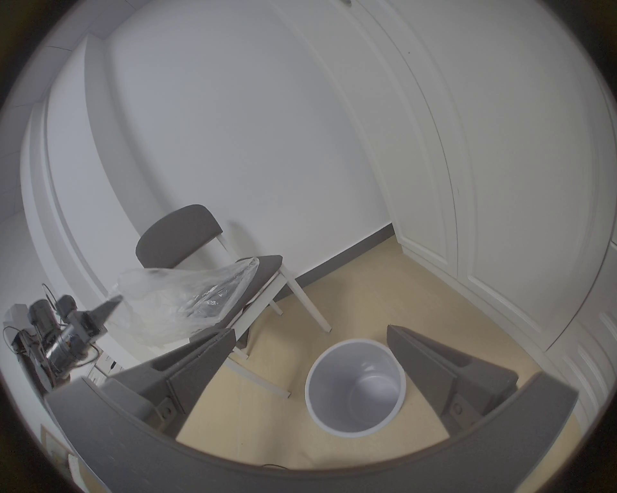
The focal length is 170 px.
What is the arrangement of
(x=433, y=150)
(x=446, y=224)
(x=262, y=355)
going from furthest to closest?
1. (x=262, y=355)
2. (x=446, y=224)
3. (x=433, y=150)

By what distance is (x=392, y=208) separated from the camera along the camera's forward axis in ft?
2.363

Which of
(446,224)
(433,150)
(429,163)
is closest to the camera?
(433,150)

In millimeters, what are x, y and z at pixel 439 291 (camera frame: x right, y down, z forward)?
(548, 186, 569)

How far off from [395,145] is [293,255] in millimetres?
764

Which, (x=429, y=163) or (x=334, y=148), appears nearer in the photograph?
(x=429, y=163)

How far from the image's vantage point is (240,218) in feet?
2.860

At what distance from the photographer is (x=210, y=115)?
0.639m

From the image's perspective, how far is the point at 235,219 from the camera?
0.869 m

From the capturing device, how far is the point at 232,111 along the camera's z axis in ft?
2.140

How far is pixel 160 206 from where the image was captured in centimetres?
75.5

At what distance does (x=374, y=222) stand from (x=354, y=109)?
2.175ft

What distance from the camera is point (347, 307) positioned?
2.550 ft

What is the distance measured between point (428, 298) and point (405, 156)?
55.1 centimetres

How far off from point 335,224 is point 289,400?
2.932ft

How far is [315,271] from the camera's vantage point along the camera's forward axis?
3.482ft

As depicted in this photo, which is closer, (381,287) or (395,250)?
(381,287)

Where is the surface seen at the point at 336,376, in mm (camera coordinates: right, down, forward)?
(82, 373, 402)

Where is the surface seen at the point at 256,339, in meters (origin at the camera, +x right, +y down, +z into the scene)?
(-0.308, 0.544, 0.884)

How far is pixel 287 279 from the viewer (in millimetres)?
570

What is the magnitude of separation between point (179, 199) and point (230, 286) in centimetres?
70.7

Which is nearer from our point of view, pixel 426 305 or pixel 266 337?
pixel 426 305

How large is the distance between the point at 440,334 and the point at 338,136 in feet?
3.290
